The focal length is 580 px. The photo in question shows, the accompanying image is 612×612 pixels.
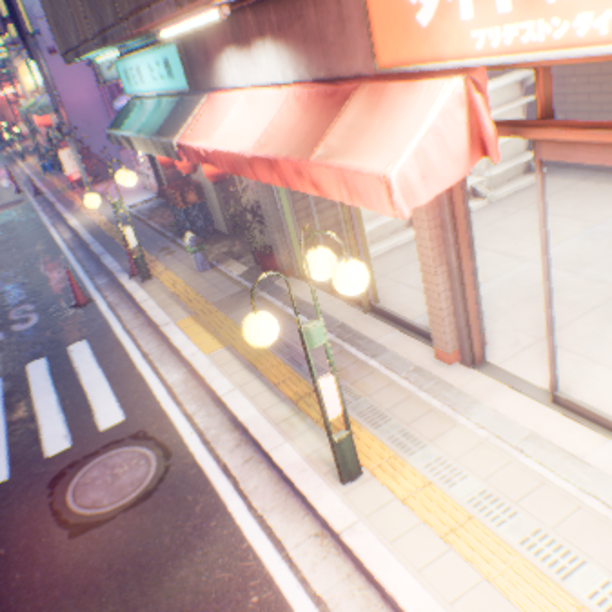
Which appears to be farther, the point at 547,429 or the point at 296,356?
the point at 296,356

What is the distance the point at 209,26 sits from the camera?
7539 millimetres

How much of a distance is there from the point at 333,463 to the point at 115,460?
2.83 m

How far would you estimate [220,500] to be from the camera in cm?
587

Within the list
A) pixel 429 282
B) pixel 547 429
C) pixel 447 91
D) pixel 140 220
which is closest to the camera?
pixel 447 91

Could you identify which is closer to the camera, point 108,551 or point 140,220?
point 108,551

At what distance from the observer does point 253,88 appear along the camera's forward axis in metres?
7.25

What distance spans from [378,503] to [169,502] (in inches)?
89.4

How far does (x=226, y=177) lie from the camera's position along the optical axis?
1025cm

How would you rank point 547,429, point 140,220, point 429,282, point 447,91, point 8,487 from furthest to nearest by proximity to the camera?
point 140,220 → point 8,487 → point 429,282 → point 547,429 → point 447,91

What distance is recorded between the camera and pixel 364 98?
5003 millimetres

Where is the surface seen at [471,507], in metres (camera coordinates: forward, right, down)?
(4.83, 1.35, 1.65)

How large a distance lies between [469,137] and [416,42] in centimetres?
80

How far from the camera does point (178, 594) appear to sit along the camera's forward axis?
16.3 ft

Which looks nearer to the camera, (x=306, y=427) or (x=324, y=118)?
(x=324, y=118)

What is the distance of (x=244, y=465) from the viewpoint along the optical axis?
20.4ft

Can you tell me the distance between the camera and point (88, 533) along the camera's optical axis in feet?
19.3

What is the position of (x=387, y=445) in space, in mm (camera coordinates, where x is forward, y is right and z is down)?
(5710, 786, 1358)

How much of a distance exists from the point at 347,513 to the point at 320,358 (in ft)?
8.55

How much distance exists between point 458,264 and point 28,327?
29.5 feet

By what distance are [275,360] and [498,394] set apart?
2879 millimetres

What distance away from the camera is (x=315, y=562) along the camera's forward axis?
4.94m

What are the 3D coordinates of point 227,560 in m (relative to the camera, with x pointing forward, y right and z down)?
(5.18, -0.70, 2.26)
